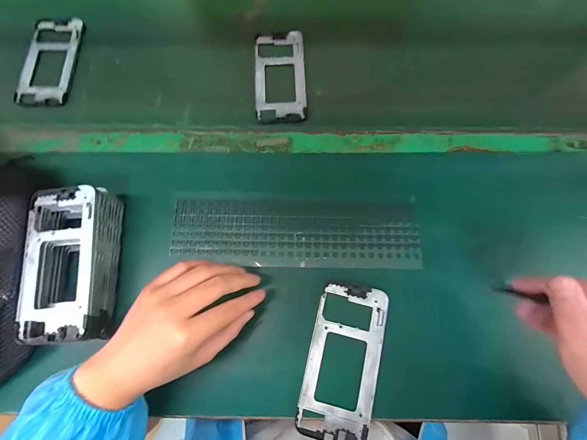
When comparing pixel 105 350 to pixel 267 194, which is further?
pixel 267 194

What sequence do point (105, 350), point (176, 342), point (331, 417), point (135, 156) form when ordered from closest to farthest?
point (176, 342) < point (105, 350) < point (331, 417) < point (135, 156)

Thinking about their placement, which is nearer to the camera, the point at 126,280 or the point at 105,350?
the point at 105,350

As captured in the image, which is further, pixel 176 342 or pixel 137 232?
pixel 137 232

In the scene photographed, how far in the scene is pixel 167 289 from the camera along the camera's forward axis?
0.228 m

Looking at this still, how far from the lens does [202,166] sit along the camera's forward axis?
14.11 inches

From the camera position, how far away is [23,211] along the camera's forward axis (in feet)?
0.952

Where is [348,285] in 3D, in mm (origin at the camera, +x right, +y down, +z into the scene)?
(65, 76, 314)

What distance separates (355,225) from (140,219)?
27.2cm

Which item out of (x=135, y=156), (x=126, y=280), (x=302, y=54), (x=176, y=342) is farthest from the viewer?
(x=302, y=54)

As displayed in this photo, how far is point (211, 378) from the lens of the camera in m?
0.292

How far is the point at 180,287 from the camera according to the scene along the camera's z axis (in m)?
0.229

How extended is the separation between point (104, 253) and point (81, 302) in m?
0.052

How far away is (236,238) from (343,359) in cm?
18.5

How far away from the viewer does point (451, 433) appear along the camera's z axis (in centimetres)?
92.9

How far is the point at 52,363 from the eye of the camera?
31.2cm

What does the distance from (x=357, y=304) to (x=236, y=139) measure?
26.6cm

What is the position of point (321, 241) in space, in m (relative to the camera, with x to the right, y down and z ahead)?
(0.034, 0.027, 0.332)

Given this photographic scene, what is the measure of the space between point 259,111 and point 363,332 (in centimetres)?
32.6

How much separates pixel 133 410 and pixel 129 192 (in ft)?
0.785

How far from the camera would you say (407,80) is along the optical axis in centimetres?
42.7

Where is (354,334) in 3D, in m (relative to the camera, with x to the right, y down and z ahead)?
(0.068, 0.128, 0.300)

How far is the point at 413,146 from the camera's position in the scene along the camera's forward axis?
36.3 centimetres
